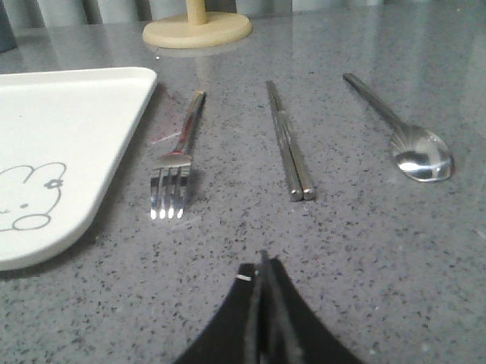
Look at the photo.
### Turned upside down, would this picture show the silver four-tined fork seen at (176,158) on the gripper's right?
Yes.

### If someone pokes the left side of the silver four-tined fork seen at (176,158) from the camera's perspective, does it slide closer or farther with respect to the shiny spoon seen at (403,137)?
Closer.

